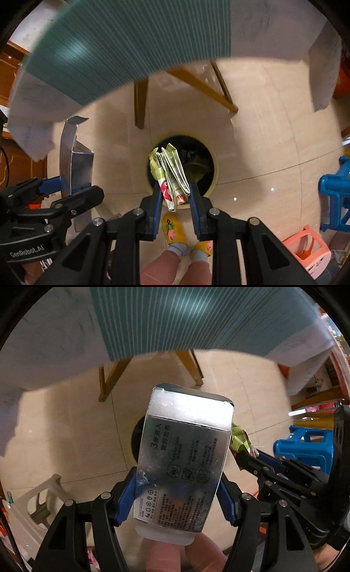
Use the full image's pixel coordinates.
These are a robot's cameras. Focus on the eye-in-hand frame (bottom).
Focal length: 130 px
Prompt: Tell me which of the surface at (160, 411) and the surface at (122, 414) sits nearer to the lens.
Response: The surface at (160, 411)

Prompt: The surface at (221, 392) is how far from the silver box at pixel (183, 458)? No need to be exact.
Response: 72 centimeters

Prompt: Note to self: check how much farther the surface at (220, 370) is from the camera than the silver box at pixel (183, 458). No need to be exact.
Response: 63 centimeters

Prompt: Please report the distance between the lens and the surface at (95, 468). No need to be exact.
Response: 57 centimeters

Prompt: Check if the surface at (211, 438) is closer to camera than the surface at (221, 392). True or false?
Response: True

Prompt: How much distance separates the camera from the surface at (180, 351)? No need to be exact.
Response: 32 centimeters

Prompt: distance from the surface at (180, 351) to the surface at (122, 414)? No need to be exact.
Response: 41 centimeters

